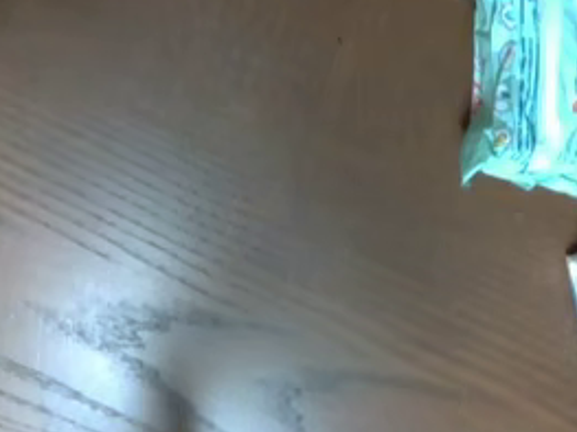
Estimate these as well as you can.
Operator: how far away is the surface at (216,314) from the camera in this shot
(Unit: inches) Leave out the unit.
Robot: 14.2
Operator: Find the distance between the surface at (25,330) and the camera. (Unit: inches) Leave out the unit.
Robot: 14.2
Operator: Are the camera and the surface at (385,14) separated by more than 9.5 in?
Robot: yes
Operator: For this image, determine the depth of the surface at (148,180). (Unit: inches) Leave out the unit.
Robot: 13.6
Operator: Estimate the distance from the camera to the surface at (284,12). (Unit: inches) Leave out the unit.
Robot: 13.0
Operator: How far does the camera sit from the surface at (569,137)? (Unit: inches) Leave out the unit.
Robot: 12.3
Operator: Give me the range from the camera to the surface at (433,25). (Unit: inches) Leave out the unit.
Robot: 13.1
